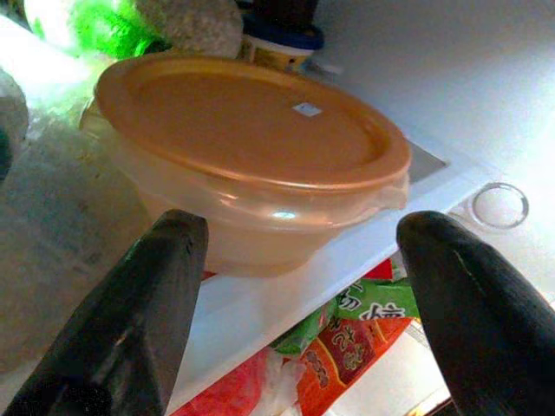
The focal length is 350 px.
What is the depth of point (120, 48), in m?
0.255
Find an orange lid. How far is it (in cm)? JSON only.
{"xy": [236, 120], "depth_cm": 14.3}
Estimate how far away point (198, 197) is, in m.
0.102
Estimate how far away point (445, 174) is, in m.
0.278
